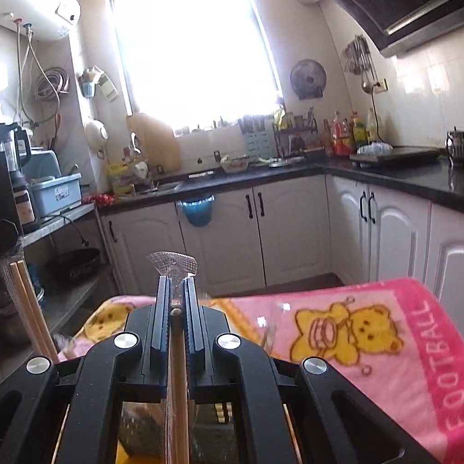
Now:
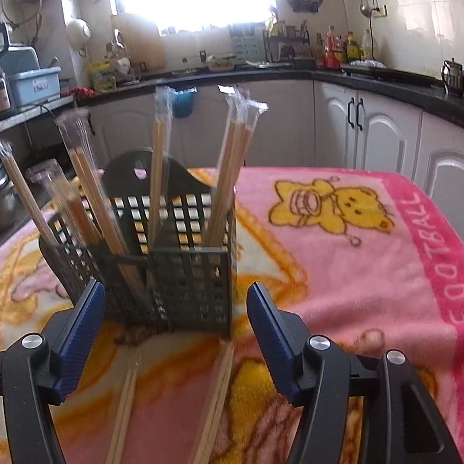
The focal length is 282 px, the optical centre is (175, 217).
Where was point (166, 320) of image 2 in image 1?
[203, 458]
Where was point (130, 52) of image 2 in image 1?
[147, 154]
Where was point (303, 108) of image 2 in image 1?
[317, 203]
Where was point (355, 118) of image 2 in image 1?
[368, 212]
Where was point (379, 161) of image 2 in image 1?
[393, 254]
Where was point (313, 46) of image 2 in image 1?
[321, 134]
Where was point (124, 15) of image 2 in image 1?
[139, 115]
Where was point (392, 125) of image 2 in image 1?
[403, 217]
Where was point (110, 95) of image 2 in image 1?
[130, 203]
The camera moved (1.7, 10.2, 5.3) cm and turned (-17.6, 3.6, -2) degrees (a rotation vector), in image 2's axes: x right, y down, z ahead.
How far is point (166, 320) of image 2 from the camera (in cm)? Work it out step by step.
Match in image 1: (203, 458)
Lens distortion: too large to triangulate
Estimated depth ≈ 25.7 cm
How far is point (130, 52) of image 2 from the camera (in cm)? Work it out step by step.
Match in image 1: (147, 154)
Lens distortion: too large to triangulate
Estimated depth ≈ 165.5 cm
